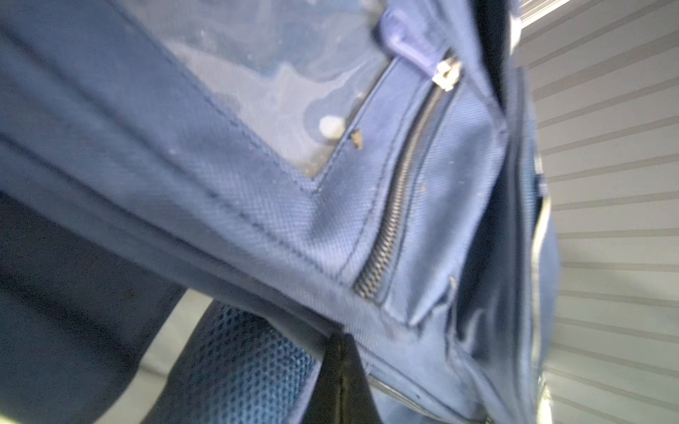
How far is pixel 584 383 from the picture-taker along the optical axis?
49.6 cm

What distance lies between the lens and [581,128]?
1.550 ft

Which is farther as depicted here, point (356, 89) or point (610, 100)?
point (610, 100)

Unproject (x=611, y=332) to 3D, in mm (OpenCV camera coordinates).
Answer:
(527, 219, 461)

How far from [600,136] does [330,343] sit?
0.648 m

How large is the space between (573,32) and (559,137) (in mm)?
191

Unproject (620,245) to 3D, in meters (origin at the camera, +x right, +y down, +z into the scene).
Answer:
(0.525, 0.059, 0.443)

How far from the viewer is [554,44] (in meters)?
0.497

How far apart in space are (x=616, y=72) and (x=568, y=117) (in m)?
0.087

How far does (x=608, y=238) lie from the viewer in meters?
0.454

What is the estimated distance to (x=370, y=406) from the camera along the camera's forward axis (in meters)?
0.061

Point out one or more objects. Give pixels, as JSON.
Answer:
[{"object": "closed zip", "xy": [395, 206]}]

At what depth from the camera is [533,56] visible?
522mm

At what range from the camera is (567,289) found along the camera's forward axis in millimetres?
503

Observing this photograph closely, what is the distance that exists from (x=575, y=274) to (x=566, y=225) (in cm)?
9.6

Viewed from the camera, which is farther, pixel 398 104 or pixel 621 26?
pixel 621 26

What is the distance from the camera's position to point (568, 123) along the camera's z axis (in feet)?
1.596

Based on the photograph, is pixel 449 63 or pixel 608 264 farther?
pixel 608 264
